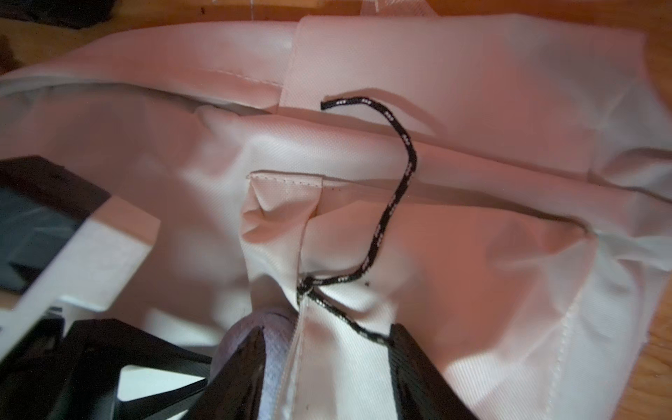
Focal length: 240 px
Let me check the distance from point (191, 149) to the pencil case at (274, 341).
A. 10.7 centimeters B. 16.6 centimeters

A

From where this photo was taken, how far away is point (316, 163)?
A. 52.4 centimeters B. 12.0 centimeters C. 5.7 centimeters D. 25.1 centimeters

B

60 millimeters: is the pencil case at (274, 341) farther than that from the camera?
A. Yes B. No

A

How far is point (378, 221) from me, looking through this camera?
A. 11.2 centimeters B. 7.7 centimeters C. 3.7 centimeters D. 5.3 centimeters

A

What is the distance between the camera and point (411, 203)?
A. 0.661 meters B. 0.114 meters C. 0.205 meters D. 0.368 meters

B

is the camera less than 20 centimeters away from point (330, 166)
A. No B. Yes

B

